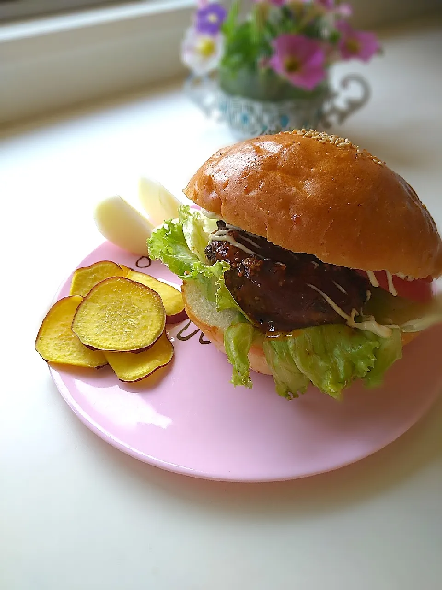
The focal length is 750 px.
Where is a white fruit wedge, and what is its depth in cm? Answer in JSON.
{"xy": [123, 225], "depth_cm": 38.8}
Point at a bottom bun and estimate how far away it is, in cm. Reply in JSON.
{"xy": [224, 320], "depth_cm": 32.8}
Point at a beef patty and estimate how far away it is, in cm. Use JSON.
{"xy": [284, 282], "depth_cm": 31.9}
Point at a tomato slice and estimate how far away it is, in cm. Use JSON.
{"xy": [405, 286], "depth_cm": 32.9}
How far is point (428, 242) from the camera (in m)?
0.32
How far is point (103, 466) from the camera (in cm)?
30.6
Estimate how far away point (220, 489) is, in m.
0.30
